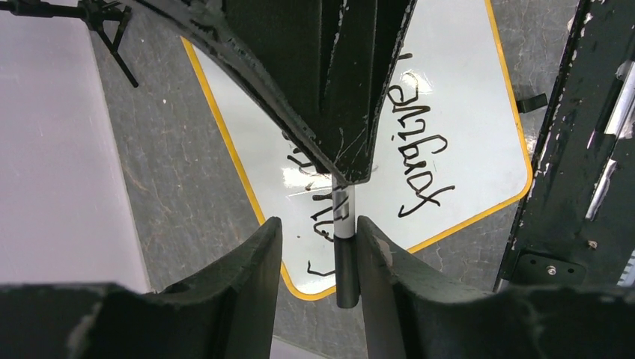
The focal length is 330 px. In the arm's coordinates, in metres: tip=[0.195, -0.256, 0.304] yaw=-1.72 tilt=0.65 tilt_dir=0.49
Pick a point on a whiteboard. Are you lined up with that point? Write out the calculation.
Whiteboard: at (453, 171)
Where the gripper would land if it went straight down: (398, 136)
Error right in the picture ≈ 0.051 m
Error up in the picture ≈ -0.037 m
Picture right, in the arm's axes = (cos(yaw), sin(yaw)) = (cos(-1.72), sin(-1.72)) = (-0.149, -0.989)
Picture up, in the arm's axes = (-sin(yaw), cos(yaw)) = (0.989, -0.149)
Move = error right * picture right + error up * picture up = 0.051 * (-0.149, -0.989) + (-0.037) * (0.989, -0.149) = (-0.044, -0.045) m
Target = tip + move = (0.195, -0.256) + (-0.044, -0.045) = (0.151, -0.301) m
Distance to move = sqrt((-0.044)^2 + (-0.045)^2) = 0.063 m
Lined up (within 0.02 m)? 0.063 >= 0.02, so no
